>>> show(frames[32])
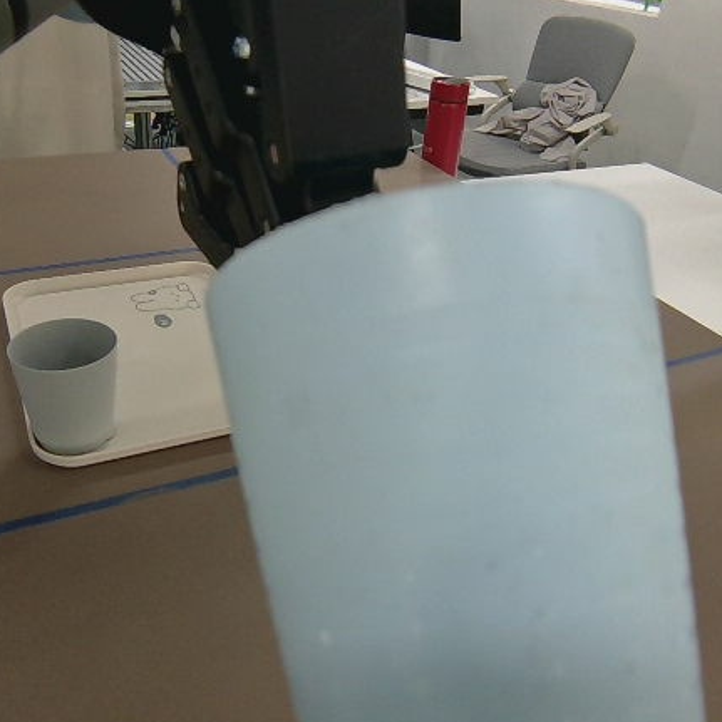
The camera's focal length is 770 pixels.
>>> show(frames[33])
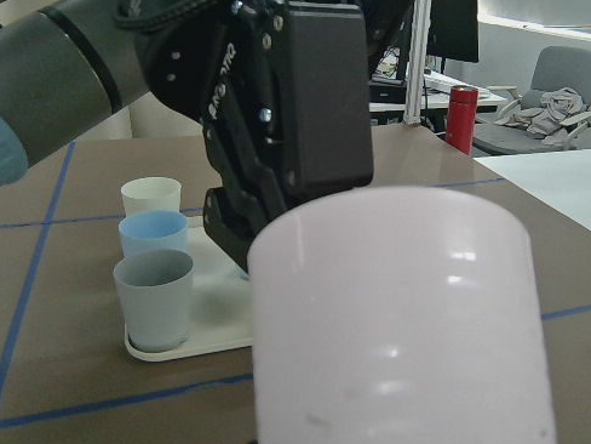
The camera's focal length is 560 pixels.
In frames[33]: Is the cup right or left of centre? left
